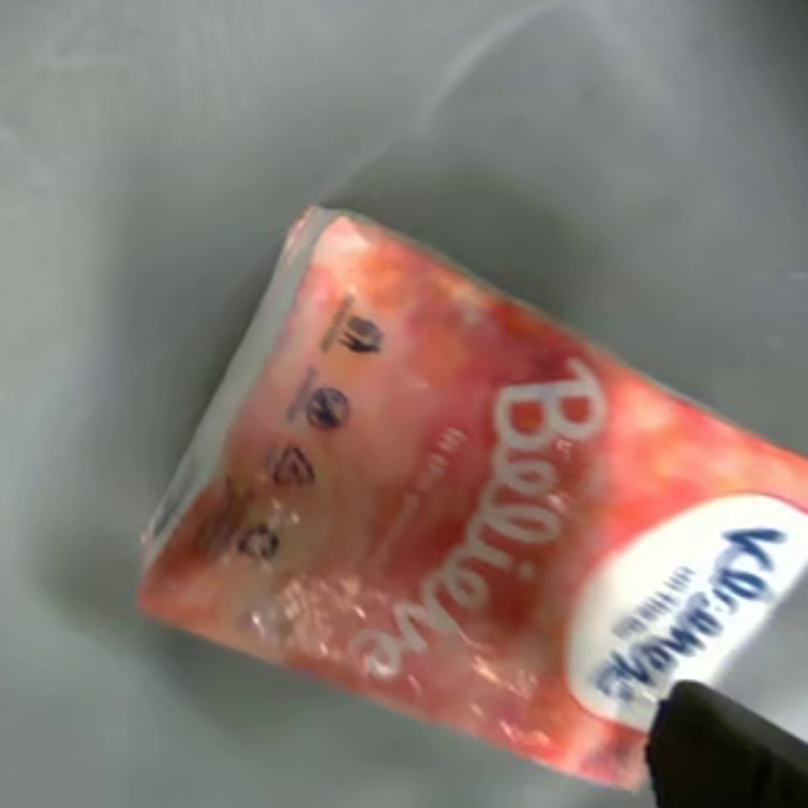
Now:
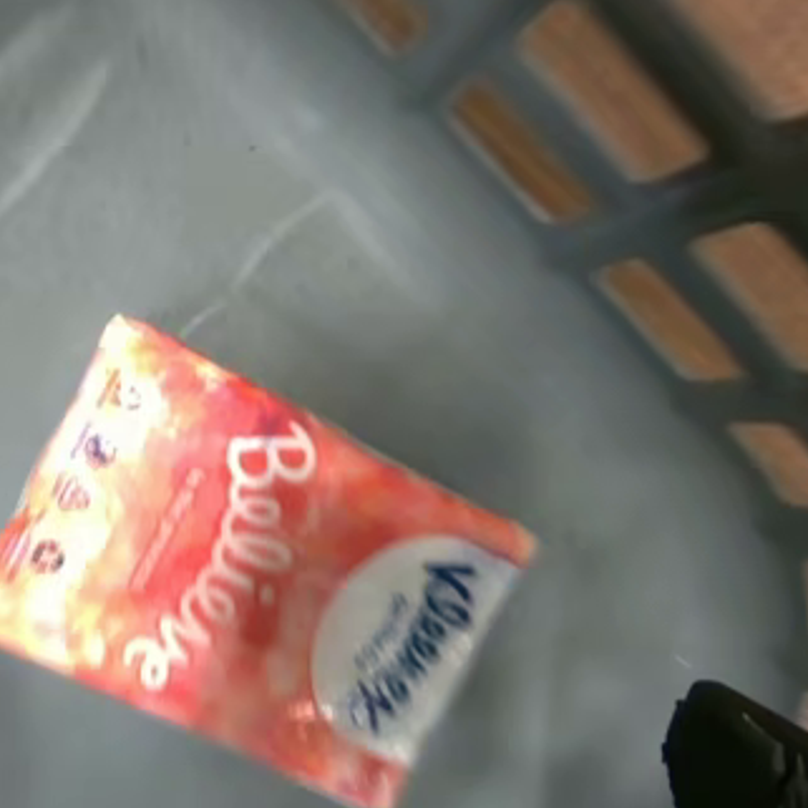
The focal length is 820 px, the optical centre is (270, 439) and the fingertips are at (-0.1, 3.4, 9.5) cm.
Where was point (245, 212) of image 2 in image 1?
out of view
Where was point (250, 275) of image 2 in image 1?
[450, 92]
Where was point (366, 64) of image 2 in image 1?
out of view
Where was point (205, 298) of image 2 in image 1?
[384, 121]
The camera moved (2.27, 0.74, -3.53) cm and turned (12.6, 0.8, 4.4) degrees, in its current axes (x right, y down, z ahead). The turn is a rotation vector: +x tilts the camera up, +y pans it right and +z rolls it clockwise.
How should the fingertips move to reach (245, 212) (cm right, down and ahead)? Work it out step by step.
Match in image 1: out of view, so can't triangulate
Depth ≈ 14.6 cm
Right of the camera = (x - centre x) · depth / focal length = (245 - 270) · 14.6 / 820 = -0.4 cm
Down from the camera = (y - centre y) · depth / focal length = (212 - 439) · 14.6 / 820 = -4.0 cm
From the fingertips = (right, down, depth) - fingertips = (-0.4, -4.0, 14.6) - (-0.1, 3.4, 9.5) = (-0.3, -7.4, 5.1) cm
Is that point where the fingertips would close? no
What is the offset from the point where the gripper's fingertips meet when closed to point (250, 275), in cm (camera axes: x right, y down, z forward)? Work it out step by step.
Match in image 1: (450, 92)
Lens distortion: small
With the camera's turn undone = (450, 92) rotated by (-12.6, -0.8, -4.4) degrees = (408, 279)
Shift in x = 408 - 250 = 158 px
Pixels from centre = 408 - 270 = 138 px
Depth = (focal length · move right - pixels from centre · move ahead) / shift = (820 · 2.27 - 138 · (-3.53)) / 158 = (1861.4 - (-487.14)) / 158 = 2348.54 / 158 = 14.9 cm
Right of the camera = (x - centre x) · depth / focal length = (250 - 270) · 14.9 / 820 = -0.4 cm
Down from the camera = (y - centre y) · depth / focal length = (275 - 439) · 14.9 / 820 = -3.0 cm
From the fingertips = (right, down, depth) - fingertips = (-0.4, -3.0, 14.9) - (-0.1, 3.4, 9.5) = (-0.3, -6.4, 5.4) cm
Is that point where the fingertips would close? no
